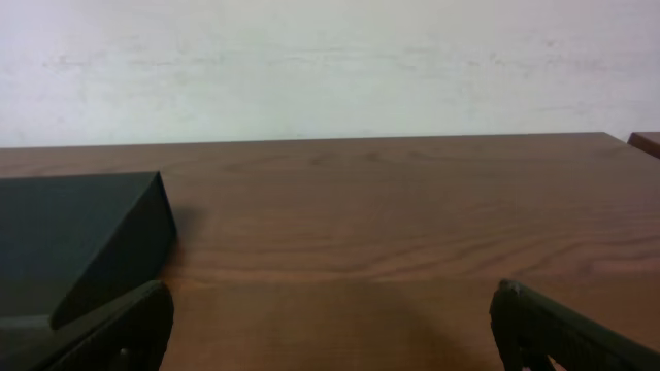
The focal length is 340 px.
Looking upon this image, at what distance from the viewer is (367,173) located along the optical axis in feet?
1.674

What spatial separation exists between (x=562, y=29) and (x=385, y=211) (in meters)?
0.438

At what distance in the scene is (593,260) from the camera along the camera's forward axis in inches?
13.56

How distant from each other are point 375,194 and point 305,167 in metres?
0.128

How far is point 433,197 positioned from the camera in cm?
45.1

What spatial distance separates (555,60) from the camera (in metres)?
0.564

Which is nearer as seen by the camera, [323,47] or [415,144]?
[323,47]

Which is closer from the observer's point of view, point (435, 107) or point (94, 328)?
point (94, 328)

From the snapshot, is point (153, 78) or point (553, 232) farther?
point (153, 78)

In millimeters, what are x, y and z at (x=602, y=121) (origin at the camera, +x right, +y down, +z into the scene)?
(517, -118, 621)

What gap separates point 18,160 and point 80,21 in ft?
0.860

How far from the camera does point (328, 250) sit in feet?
1.191

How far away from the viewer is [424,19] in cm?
52.6

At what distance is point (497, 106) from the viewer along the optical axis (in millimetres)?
602

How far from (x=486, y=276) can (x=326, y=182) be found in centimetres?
24.2

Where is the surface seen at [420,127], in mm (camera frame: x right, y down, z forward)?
(172, -105, 619)

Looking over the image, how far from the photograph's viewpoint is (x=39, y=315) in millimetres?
195
